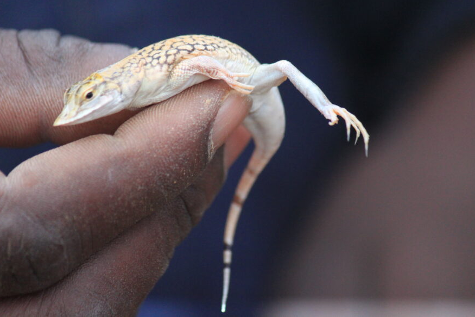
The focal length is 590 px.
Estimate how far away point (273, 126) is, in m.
0.136
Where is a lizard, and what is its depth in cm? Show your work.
Position in the image: (191, 70)
Edges: (78, 81), (367, 141)
Size in the image = sqrt((367 - 78)**2 + (141 - 81)**2) = 295 px
Physical size ~ 5.7 cm
Distance = focal length * physical size / size in the image = 590 * 5.7 / 295 = 11.4 cm
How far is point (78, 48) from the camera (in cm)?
12.7
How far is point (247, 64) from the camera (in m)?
0.124
